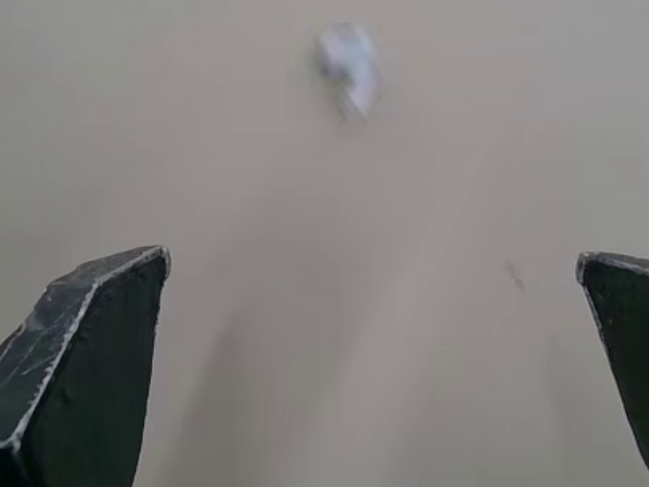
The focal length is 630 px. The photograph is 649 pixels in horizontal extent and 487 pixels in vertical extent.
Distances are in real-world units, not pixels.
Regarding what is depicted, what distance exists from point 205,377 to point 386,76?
0.106 metres

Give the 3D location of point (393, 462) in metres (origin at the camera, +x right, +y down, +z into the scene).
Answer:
(0.013, 0.042, 0.122)

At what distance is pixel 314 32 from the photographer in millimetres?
190

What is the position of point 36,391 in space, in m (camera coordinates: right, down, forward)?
(-0.029, 0.015, 0.063)

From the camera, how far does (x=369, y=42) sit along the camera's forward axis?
19.2 centimetres

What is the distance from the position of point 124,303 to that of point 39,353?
18 mm

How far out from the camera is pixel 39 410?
0.062 meters

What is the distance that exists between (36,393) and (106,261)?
3.2 centimetres

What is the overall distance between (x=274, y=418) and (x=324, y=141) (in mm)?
75

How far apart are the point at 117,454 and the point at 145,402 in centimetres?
1.3

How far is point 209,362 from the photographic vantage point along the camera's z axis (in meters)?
0.126

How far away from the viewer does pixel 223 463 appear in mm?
114

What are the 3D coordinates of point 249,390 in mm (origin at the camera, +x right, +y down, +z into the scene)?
(-15, 29, 125)

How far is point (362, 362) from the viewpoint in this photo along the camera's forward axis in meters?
0.134

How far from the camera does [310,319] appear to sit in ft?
0.450

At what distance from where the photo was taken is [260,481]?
11.5cm

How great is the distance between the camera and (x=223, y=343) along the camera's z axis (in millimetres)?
129
